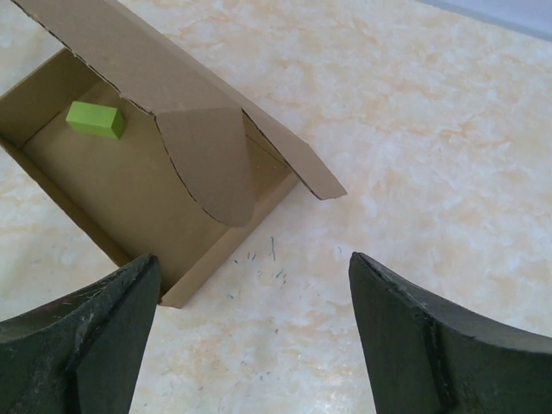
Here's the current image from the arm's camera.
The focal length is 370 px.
Input: So how far away from us is point <109, 269> in this picture?
Output: 360mm
Input: how far is point <519, 305> from point <188, 393> in real life
Output: 324mm
Input: I need the actual distance from point <477, 228> to point <452, 109>, not the on-screen one.
Output: 142mm
Input: Which one is farther, camera-wise: point <188, 393> or point <549, 191>?
Output: point <549, 191>
Input: Nearer to camera: point <84, 261>, or point <452, 109>?
Output: point <84, 261>
Input: Where along the depth axis is point <519, 305>, counting from the camera?
Output: 364mm
